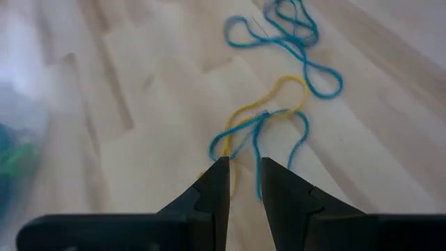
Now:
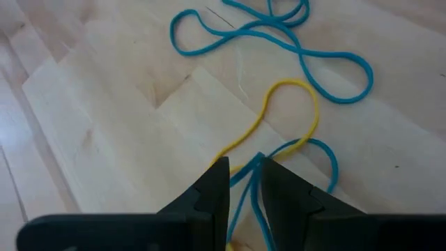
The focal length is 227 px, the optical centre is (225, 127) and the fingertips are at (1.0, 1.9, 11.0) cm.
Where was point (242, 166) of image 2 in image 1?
[250, 118]
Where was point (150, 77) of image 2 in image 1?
[203, 54]
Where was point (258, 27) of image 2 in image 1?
[283, 41]
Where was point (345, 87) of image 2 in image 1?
[325, 88]
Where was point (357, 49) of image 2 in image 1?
[338, 68]
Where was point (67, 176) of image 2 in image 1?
[128, 104]
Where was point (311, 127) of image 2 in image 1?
[298, 105]
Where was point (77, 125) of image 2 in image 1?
[141, 72]
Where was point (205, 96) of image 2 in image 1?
[238, 74]
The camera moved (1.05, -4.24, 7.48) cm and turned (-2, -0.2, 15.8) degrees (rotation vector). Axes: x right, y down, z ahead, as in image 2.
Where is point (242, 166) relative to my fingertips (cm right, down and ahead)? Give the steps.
Match in image 1: (250, 118)
Lens distortion: small
Corrected for the turn = (250, 118) rotated by (2, 0.2, -15.8) degrees = (246, 104)
Disparity in y = 104 - 166 = -62 px
Pixels from centre = 104 - 127 = -23 px
Depth = (focal length * move down - pixels from centre * move ahead) / disparity = (227 * (-4.24) - (-23) * 7.48) / (-62) = (-962.48 - (-172.04)) / (-62) = -790.44 / (-62) = 12.7 cm
Right of the camera = (x - centre x) * depth / focal length = (242 - 225) * 12.7 / 227 = 1.0 cm
Down from the camera = (y - centre y) * depth / focal length = (166 - 127) * 12.7 / 227 = 2.2 cm
From the fingertips = (right, down, depth) - fingertips = (1.0, 2.2, 12.7) - (1.0, 1.9, 11.0) = (0.0, 0.3, 1.7) cm
Between the fingers? no
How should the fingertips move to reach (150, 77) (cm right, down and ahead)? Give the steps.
Match in image 1: (203, 54)
Lens distortion: small
Corrected for the turn = (203, 54) rotated by (2, 0.2, -15.8) degrees = (183, 54)
Disparity in x = 183 - 150 = 33 px
Pixels from centre = 183 - 225 = -42 px
Depth = (focal length * move right - pixels from centre * move ahead) / disparity = (227 * 1.05 - (-42) * 7.48) / 33 = (238.35 - (-314.16)) / 33 = 552.51 / 33 = 16.7 cm
Right of the camera = (x - centre x) * depth / focal length = (150 - 225) * 16.7 / 227 = -5.5 cm
Down from the camera = (y - centre y) * depth / focal length = (77 - 127) * 16.7 / 227 = -3.7 cm
From the fingertips = (right, down, depth) - fingertips = (-5.5, -3.7, 16.7) - (1.0, 1.9, 11.0) = (-6.5, -5.6, 5.7) cm
Between the fingers? no
